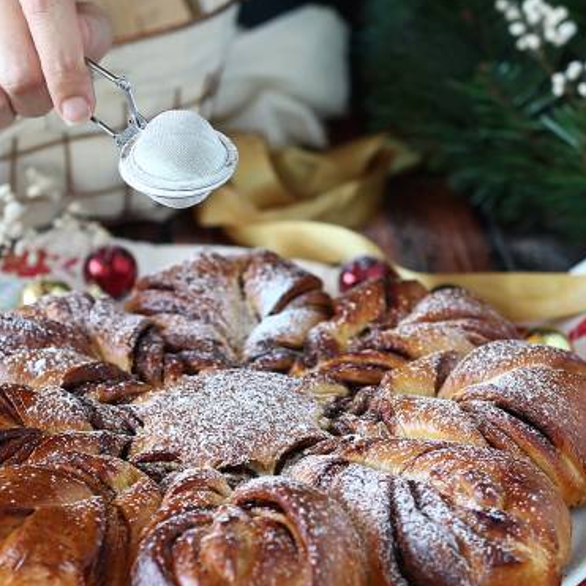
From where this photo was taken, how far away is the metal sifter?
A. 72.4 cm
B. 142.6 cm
A.
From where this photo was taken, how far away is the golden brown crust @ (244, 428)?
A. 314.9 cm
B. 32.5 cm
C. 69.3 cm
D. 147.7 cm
C.
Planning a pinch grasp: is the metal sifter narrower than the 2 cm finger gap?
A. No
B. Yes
A.
